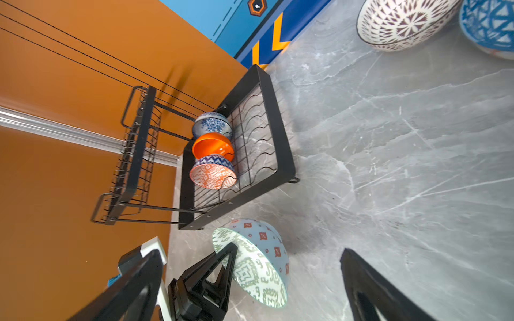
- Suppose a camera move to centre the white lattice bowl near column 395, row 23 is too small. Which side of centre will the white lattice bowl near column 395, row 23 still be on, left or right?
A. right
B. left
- A.
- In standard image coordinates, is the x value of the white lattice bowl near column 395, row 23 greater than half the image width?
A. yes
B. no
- A.
